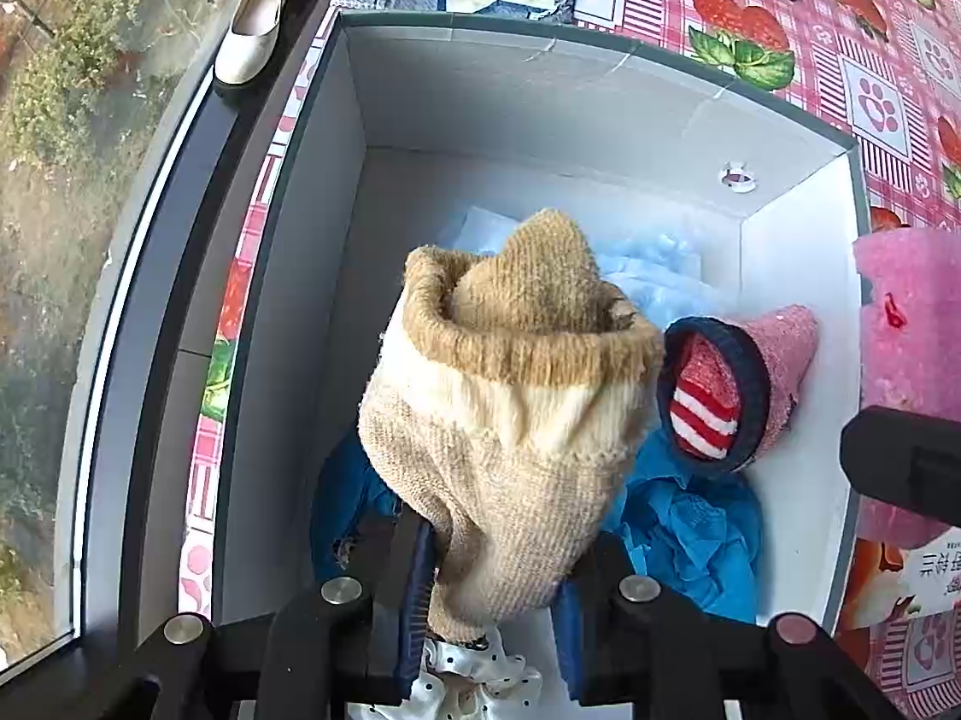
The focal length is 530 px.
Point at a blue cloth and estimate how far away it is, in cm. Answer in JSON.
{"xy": [692, 532], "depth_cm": 18.0}
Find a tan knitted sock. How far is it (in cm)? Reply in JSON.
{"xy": [506, 417], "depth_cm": 7.8}
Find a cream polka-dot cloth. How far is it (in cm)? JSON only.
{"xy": [473, 691], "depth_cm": 18.7}
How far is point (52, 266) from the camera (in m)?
0.581
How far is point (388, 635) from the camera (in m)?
0.070
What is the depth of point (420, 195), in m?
0.235
